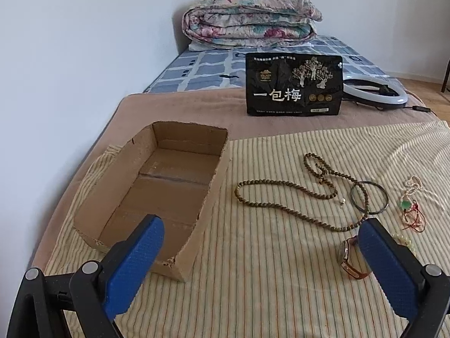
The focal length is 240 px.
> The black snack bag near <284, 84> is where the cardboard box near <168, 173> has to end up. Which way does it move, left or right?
right
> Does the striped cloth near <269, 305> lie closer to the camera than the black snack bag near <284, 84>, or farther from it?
closer
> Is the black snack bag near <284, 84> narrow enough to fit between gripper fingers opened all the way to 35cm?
yes
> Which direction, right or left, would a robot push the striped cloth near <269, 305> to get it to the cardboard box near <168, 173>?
left
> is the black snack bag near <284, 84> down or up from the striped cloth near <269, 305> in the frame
up
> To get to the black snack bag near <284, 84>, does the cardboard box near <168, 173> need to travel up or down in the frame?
up
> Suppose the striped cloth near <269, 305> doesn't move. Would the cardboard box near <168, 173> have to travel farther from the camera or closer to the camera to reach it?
closer
